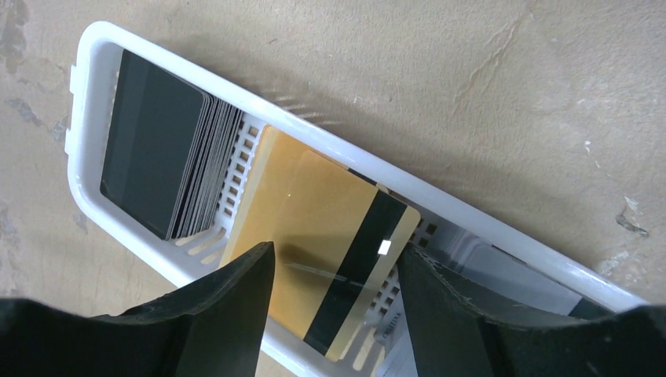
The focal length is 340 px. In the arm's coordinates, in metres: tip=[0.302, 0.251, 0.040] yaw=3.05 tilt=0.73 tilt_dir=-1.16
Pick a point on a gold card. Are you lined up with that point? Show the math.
Gold card: pixel (338, 227)
Where the gripper would land, going straight down: (334, 253)
Error right in the picture ≈ 0.003 m
Error up in the picture ≈ 0.013 m
Picture right, in the arm's axes = (cos(yaw), sin(yaw)) = (cos(3.05), sin(3.05)) = (-0.996, 0.091)
Picture up, in the arm's axes = (-sin(yaw), cos(yaw)) = (-0.091, -0.996)
Move = error right × picture right + error up × picture up = 0.003 × (-0.996, 0.091) + 0.013 × (-0.091, -0.996) = (-0.004, -0.013) m
New position = tip + move = (0.302, 0.251) + (-0.004, -0.013) = (0.298, 0.238) m
Length of the move = √((-0.004)² + (-0.013)²) = 0.014 m
Lined up (within 0.02 m)? 0.014 < 0.02, so yes
